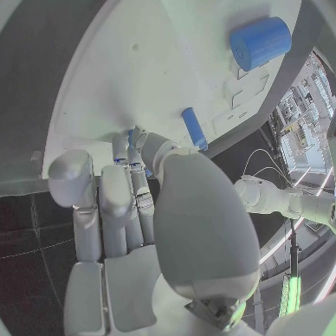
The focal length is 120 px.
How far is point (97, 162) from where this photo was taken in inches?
6.55

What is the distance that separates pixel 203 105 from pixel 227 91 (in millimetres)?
43

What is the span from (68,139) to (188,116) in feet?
0.466

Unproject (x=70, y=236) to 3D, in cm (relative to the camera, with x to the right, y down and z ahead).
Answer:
(-61.0, 34.0, 52.5)

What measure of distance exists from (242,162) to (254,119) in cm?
37.3

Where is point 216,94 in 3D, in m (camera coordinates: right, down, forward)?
(0.074, -0.090, 0.158)

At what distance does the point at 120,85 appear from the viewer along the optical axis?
0.086 m

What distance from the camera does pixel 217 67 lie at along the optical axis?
11.1 cm

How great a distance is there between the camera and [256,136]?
25.77 inches

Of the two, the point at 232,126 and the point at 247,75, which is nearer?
the point at 247,75

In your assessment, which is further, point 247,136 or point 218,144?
point 247,136

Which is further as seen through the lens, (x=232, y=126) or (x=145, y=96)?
(x=232, y=126)

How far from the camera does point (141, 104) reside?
11.8 centimetres

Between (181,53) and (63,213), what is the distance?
0.847 m

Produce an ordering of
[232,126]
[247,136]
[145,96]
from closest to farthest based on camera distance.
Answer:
[145,96], [232,126], [247,136]

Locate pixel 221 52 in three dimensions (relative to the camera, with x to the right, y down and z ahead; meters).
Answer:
(0.056, -0.098, 0.093)

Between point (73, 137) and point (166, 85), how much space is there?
10.9cm

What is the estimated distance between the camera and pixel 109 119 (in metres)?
0.111

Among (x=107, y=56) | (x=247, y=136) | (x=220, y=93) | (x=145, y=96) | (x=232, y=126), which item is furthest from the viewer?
(x=247, y=136)

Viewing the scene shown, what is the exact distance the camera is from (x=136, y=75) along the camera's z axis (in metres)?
0.086

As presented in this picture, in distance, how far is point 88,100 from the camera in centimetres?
7.9

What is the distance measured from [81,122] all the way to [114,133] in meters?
0.045

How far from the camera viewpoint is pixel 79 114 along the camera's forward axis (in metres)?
0.084
